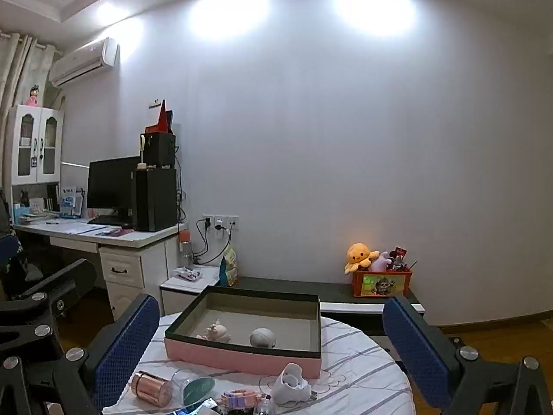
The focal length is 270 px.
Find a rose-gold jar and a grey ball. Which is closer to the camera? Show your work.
Rose-gold jar: at (151, 387), depth ≈ 30.2 cm
Grey ball: at (263, 337), depth ≈ 41.7 cm
Compare the depths: 30.2 < 41.7
Answer: rose-gold jar
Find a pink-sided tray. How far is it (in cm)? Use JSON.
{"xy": [244, 357], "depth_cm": 40.3}
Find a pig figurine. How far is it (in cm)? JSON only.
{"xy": [216, 330], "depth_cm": 46.7}
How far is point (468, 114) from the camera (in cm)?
130.6
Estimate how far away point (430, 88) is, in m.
1.339
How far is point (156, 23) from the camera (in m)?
1.589
